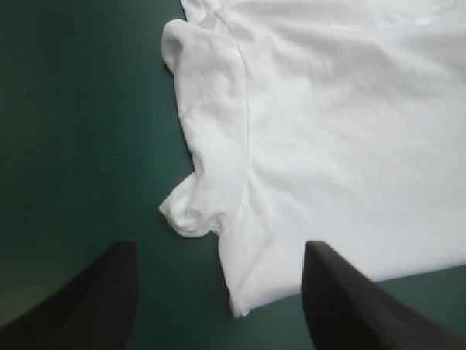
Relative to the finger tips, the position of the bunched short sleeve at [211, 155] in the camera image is higher.
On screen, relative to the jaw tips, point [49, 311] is lower.
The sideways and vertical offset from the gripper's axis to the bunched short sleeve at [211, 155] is 0.7 centimetres to the left and 3.3 centimetres down.
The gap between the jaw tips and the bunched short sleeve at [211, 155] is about 20.8 centimetres.
